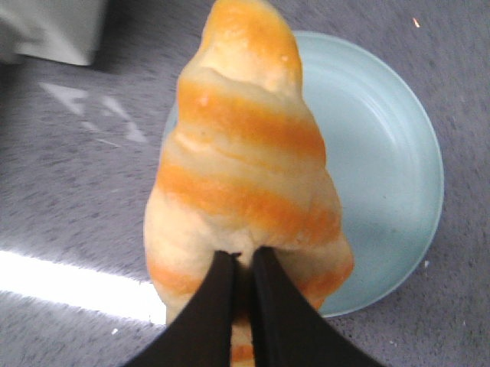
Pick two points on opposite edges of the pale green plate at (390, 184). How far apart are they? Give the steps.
Physical size ≈ 17.8 cm
Opposite edges: (365, 50), (386, 295)
Apparent size = √((386 − 365)² + (295 − 50)²) = 246 px
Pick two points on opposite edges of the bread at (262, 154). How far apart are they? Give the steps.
Physical size ≈ 5.6 cm
Opposite edges: (160, 164), (325, 148)
Apparent size = √((325 − 160)² + (164 − 148)²) = 166 px
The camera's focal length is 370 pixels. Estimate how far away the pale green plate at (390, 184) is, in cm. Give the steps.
Distance from the camera = focal length × physical size / apparent size = 370 × 17.8 / 246 = 26.8 cm
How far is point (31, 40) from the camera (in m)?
0.224
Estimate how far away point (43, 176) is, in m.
0.273
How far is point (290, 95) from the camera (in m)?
0.120
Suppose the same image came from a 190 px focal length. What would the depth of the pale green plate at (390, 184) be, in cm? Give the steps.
Distance from the camera = focal length × physical size / apparent size = 190 × 17.8 / 246 = 13.7 cm
